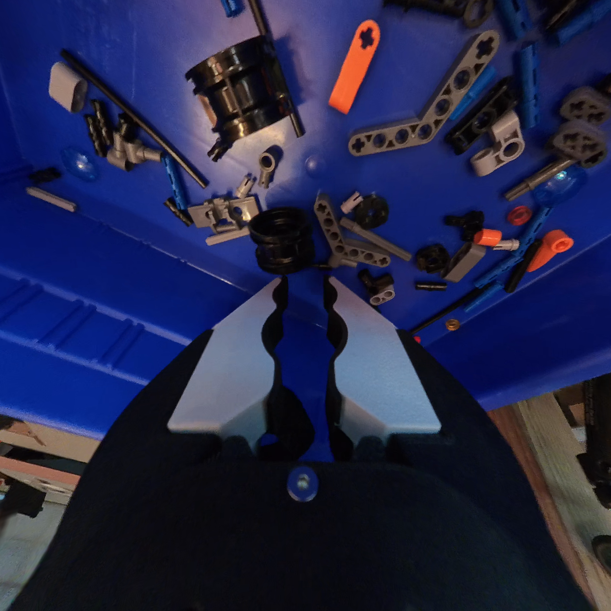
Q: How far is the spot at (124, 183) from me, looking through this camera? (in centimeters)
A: 13.3cm
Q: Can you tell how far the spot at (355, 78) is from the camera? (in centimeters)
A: 8.7cm
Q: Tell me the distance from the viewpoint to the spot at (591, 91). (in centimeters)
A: 8.3cm
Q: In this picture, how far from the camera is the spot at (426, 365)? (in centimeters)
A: 8.0cm
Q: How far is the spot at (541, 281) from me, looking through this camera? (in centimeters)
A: 13.7cm
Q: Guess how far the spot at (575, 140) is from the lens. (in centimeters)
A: 9.0cm
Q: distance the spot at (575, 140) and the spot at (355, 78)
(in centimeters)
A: 8.1cm
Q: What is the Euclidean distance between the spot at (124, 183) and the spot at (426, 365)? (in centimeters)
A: 16.4cm
